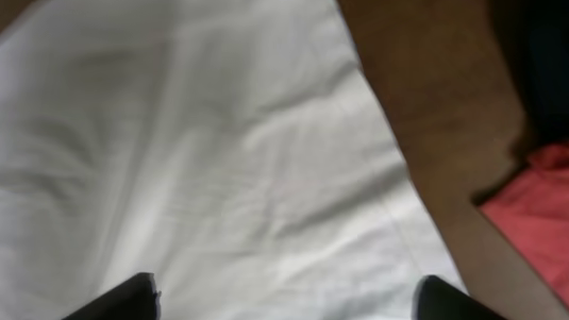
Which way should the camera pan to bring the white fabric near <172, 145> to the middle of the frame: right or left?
left
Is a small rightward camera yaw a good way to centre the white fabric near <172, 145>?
no
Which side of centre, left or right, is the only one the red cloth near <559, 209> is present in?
right
